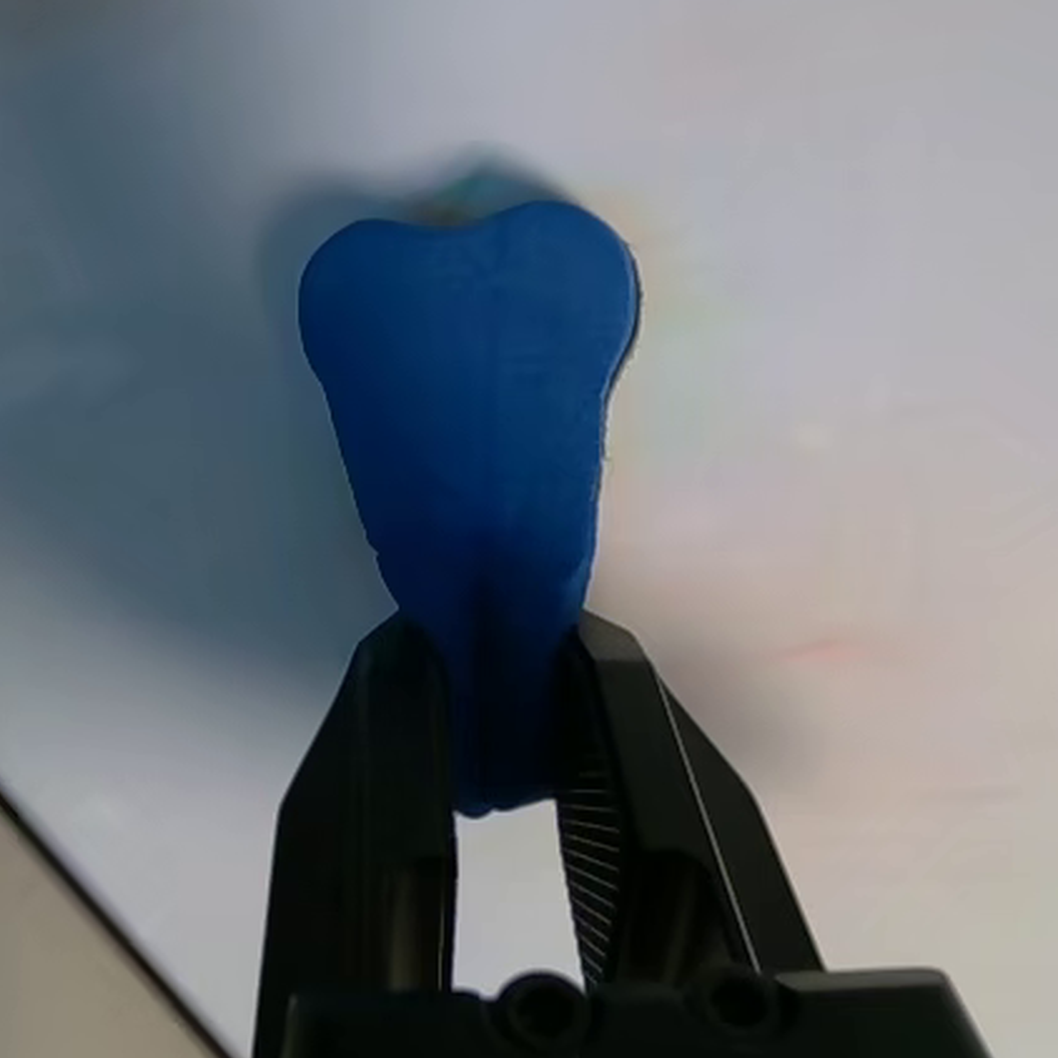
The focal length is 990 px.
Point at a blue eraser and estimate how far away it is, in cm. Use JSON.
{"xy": [467, 344], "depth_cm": 11.0}
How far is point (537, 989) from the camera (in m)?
0.07
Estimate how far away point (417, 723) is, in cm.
10.0
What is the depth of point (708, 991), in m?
0.07
